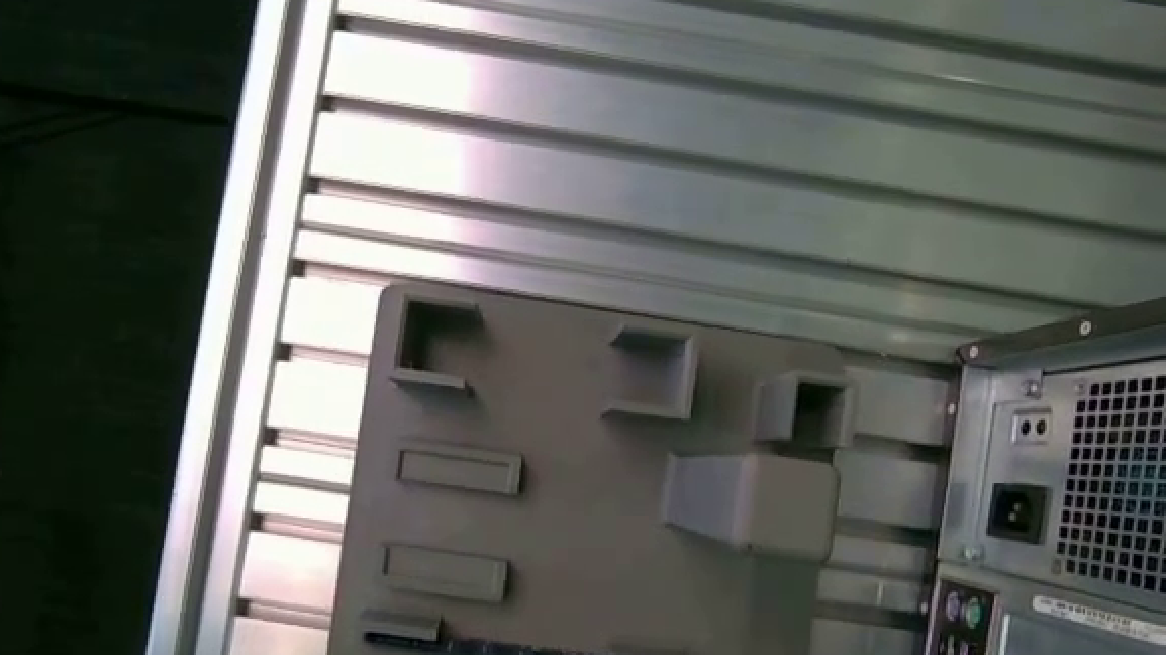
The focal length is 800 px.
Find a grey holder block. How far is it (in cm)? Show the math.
Pixel: (754, 500)
Endpoints: (743, 551), (756, 453)
Span in pixels = √((756 - 743)² + (551 - 453)²) = 99 px
Physical span ≈ 2.8 cm
Distance = focal length × physical span / span in pixels = 800 × 2.8 / 99 = 22.6 cm
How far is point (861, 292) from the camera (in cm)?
37.8
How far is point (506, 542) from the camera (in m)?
0.363
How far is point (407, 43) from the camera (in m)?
0.380
